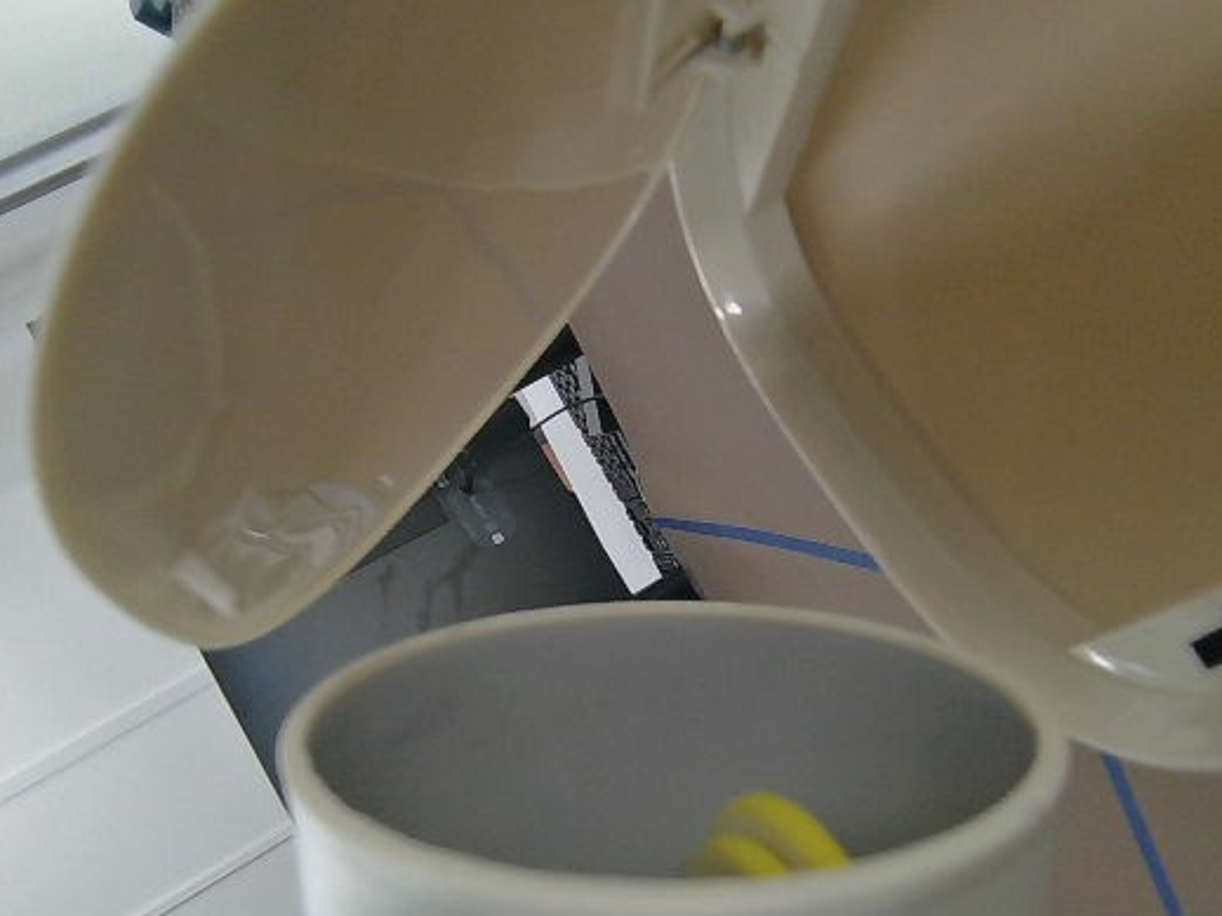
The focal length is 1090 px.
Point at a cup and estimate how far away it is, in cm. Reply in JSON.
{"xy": [507, 782], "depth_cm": 15.1}
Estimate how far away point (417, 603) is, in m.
0.86
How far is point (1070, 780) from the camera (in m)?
0.47
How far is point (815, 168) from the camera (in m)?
0.18
